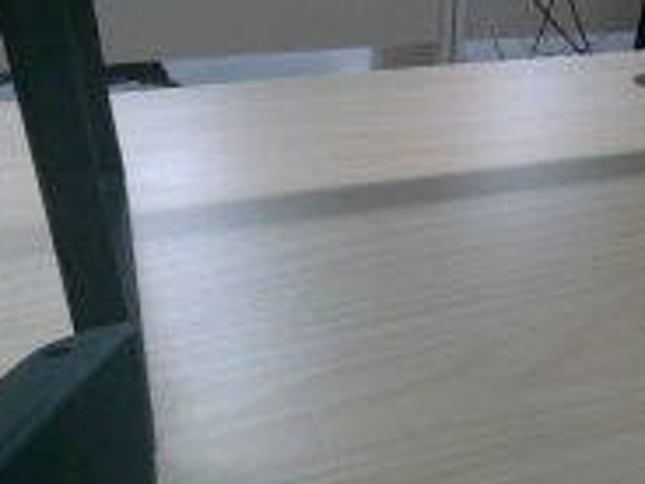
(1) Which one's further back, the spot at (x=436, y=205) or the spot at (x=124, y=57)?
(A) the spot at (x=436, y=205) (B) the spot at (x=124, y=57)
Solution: (B) the spot at (x=124, y=57)
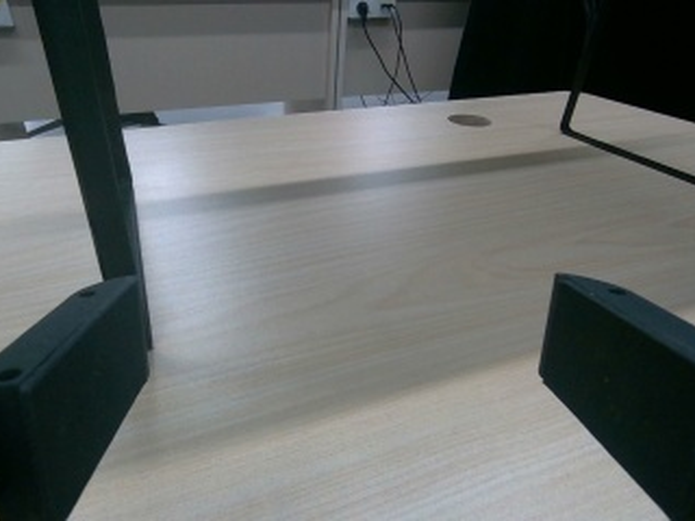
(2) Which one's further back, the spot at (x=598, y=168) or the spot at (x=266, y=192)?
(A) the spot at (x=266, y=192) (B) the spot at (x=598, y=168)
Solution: (B) the spot at (x=598, y=168)
